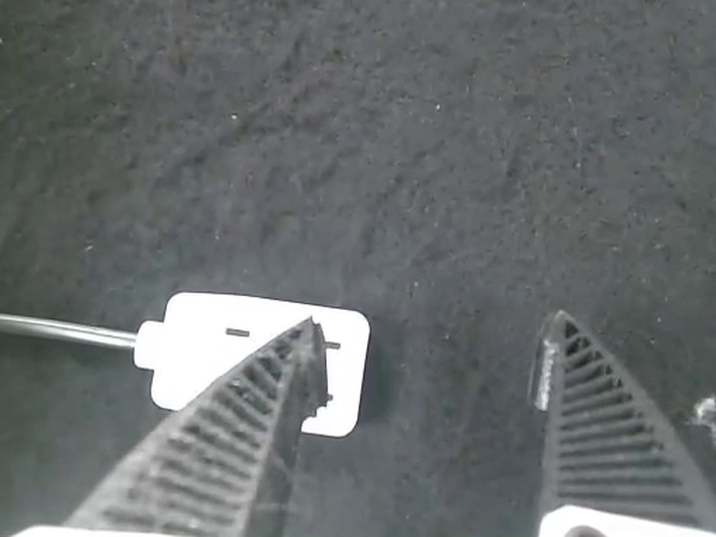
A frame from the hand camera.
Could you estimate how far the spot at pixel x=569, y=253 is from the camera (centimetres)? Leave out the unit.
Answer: 17.7
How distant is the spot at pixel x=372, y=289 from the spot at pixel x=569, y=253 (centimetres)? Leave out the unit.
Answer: 5.7
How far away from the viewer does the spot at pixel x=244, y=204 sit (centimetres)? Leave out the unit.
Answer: 18.0
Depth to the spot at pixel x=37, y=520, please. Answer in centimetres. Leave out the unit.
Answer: 16.4
